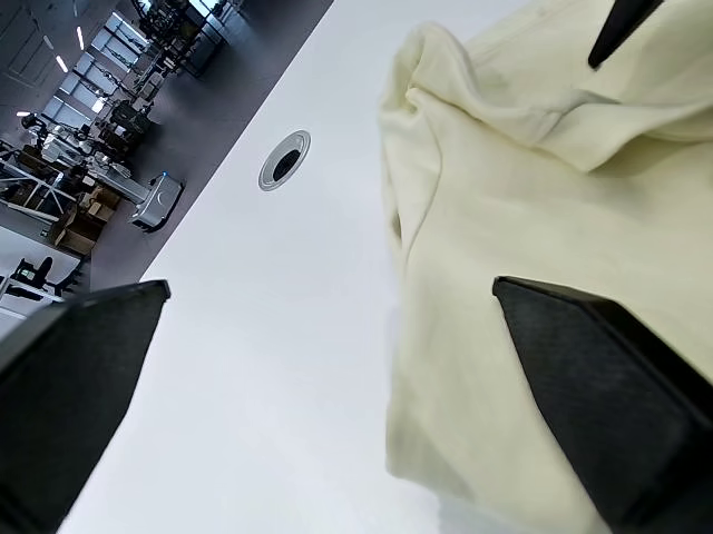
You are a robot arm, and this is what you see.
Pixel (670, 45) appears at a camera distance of 11.0 cm.
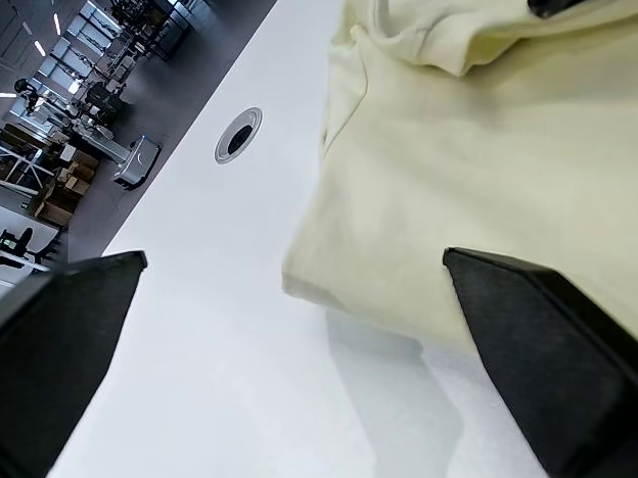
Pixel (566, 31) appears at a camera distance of 11.5 cm.
